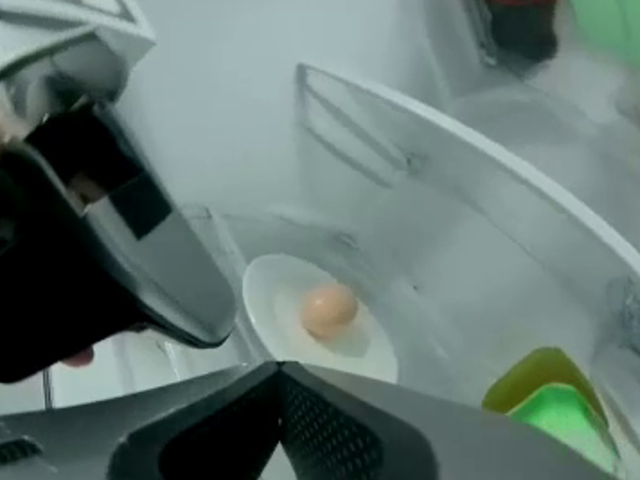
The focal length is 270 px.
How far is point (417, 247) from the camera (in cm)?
39.4
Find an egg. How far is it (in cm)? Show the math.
Location: (329, 308)
Edges: (307, 331), (349, 289)
Size in the image = √((349 − 307)² + (331 − 289)²) = 59 px
Actual size ≈ 4.5 cm
Depth = focal length × actual size / size in the image = 270 × 4.5 / 59 = 20.6 cm
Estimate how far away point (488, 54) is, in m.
0.302
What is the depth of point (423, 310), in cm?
36.9
